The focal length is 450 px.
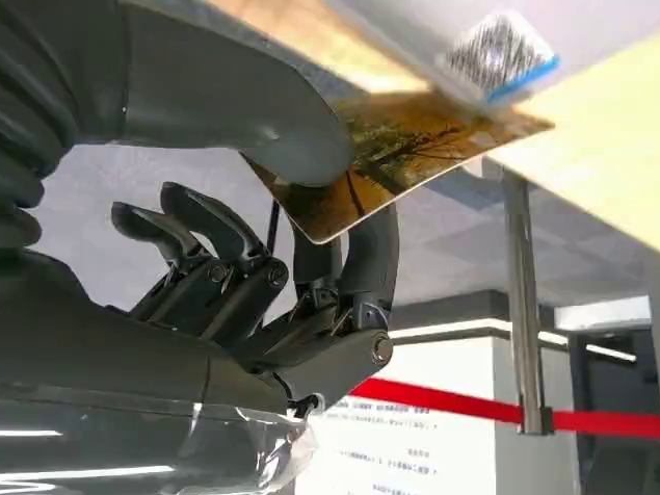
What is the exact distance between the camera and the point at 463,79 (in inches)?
6.94

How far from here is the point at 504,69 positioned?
16.8 cm

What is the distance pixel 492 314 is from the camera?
304.3cm

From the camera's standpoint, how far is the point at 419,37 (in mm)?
162

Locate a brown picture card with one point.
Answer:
(405, 154)

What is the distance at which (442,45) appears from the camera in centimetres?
16.3

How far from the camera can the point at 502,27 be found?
6.01 inches

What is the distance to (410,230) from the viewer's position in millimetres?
2230
